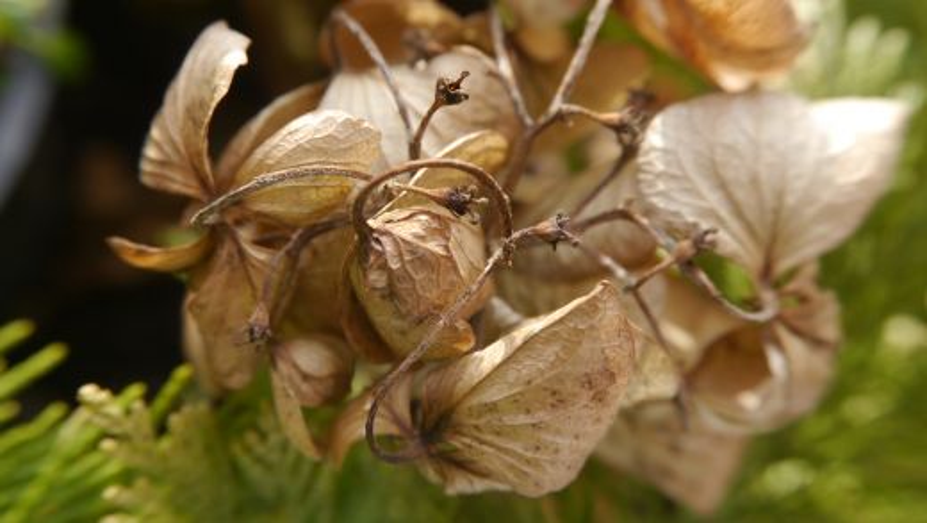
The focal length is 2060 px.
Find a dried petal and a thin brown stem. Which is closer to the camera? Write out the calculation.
Dried petal: at (771, 172), depth: about 16.8 cm
Thin brown stem: at (435, 332), depth: about 14.7 cm
Comparison: 14.7 < 16.8
Closer: thin brown stem
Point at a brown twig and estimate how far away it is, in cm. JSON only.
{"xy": [683, 261], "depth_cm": 16.0}
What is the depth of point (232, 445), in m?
0.17
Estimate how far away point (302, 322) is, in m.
0.16
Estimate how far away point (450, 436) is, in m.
0.15
